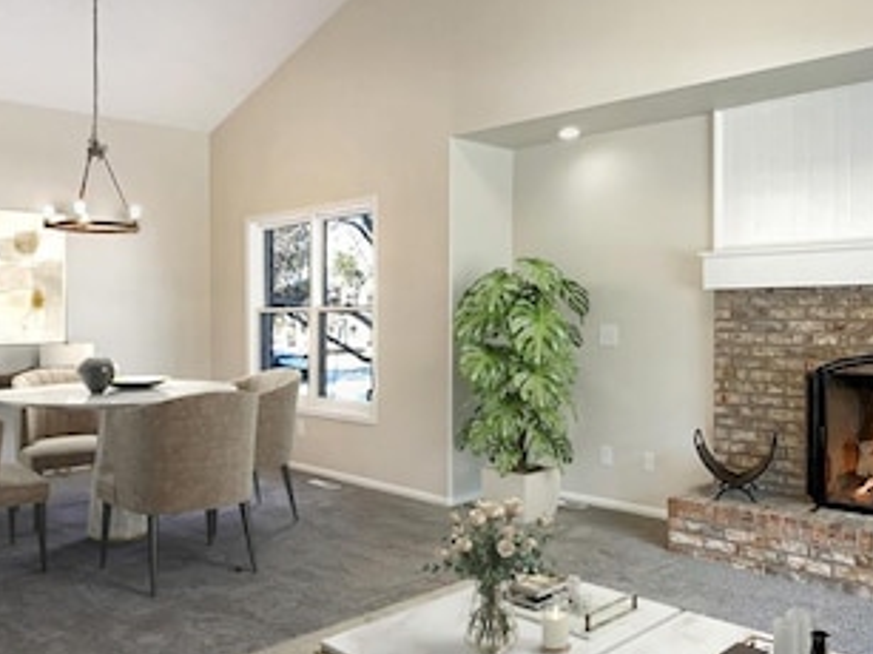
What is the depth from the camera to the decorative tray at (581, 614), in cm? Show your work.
Edge pixels: (519, 621), (638, 597)
Physical span parallel to the image plane ≈ 33.8 cm
Span in pixels = sqrt((638 - 519)^2 + (621 - 597)^2) = 121 px
Focal length ≈ 860 px
Distance from the camera = focal length * physical span / span in pixels = 860 * 33.8 / 121 = 240.2 cm
